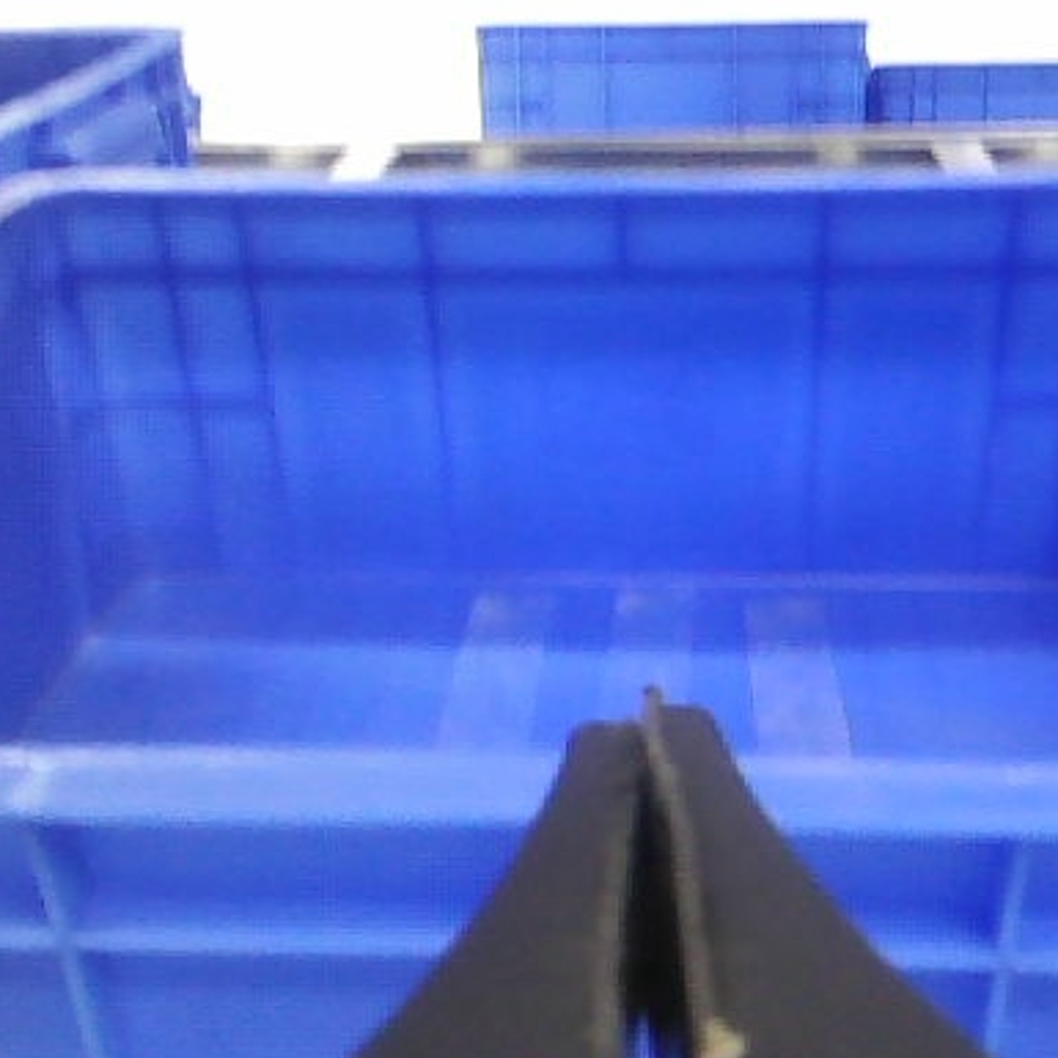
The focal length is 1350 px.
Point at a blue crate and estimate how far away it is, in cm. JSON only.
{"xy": [616, 78], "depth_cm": 150.1}
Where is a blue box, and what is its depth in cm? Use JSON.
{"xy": [1007, 92], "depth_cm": 180.7}
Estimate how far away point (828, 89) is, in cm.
149.4
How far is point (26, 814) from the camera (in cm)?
18.9
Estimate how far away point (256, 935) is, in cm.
20.3
